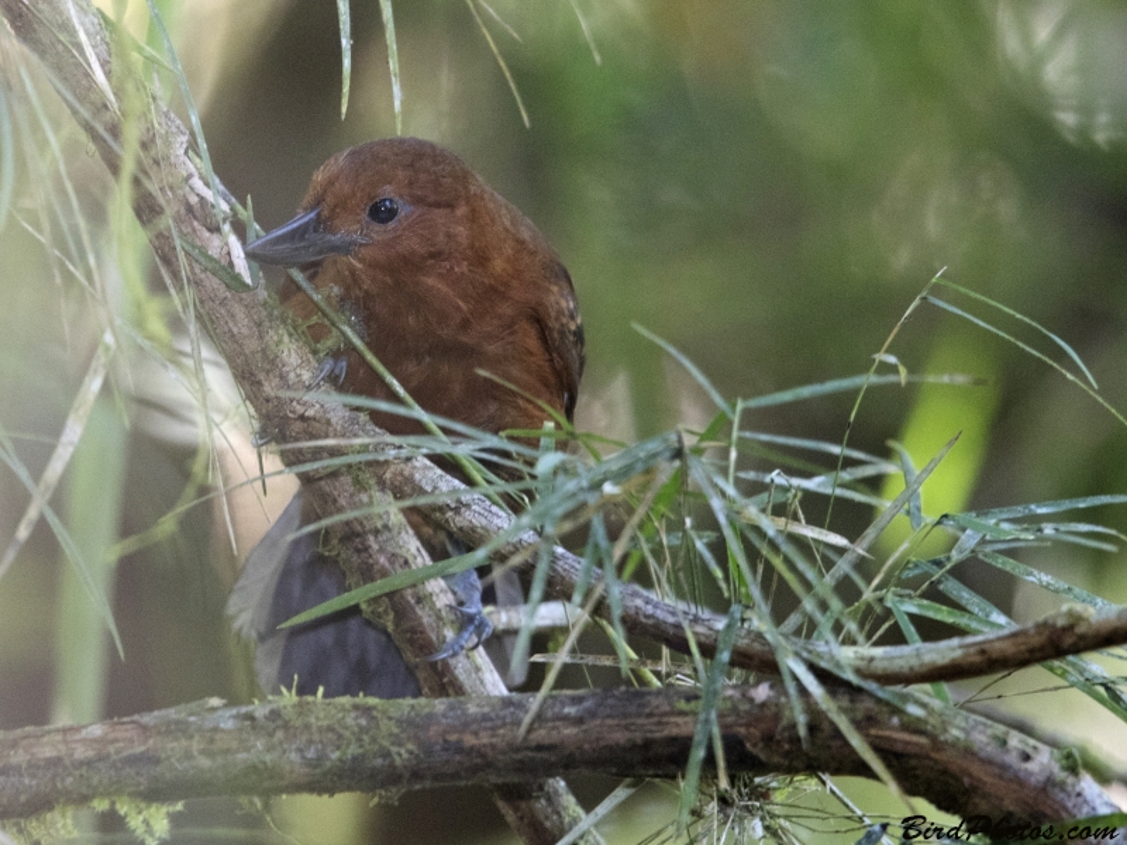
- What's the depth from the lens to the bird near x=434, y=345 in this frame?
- 36.6cm
